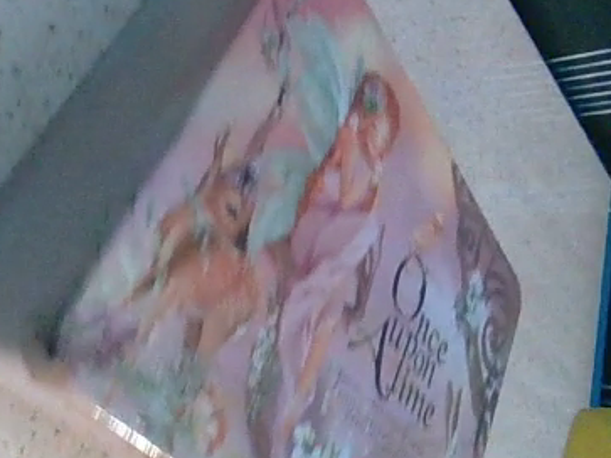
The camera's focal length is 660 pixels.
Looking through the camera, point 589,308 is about 31.0 in away.
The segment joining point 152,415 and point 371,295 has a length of 4.3 in.
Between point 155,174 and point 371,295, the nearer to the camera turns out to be point 155,174.
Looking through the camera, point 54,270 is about 6.4 in away.
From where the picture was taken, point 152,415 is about 6.6 in away.
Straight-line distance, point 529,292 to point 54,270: 21.3 in.
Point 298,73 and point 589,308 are 26.5 in apart.
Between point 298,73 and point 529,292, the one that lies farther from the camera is point 529,292.
